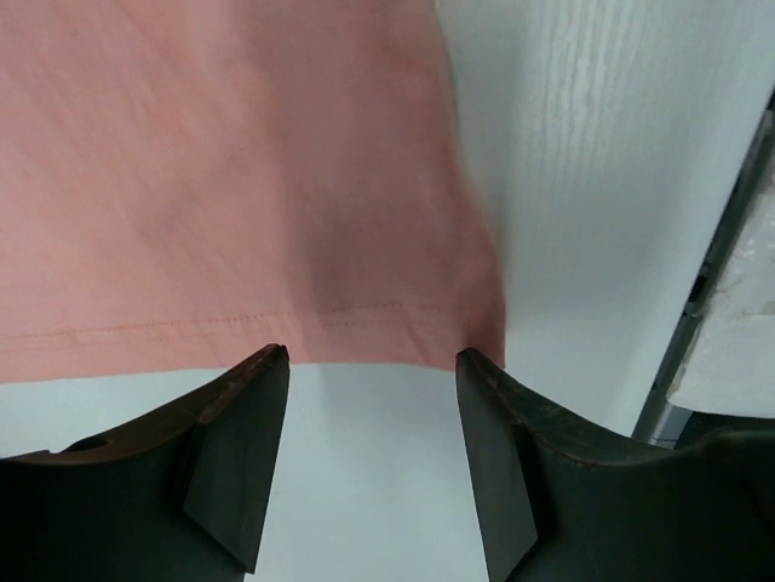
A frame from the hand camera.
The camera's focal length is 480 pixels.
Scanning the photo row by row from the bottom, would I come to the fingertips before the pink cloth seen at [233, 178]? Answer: yes
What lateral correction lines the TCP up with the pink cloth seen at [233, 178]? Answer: 4.0 centimetres left
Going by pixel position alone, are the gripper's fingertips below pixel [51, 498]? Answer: no
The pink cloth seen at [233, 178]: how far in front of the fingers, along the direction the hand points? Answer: 3.3 centimetres
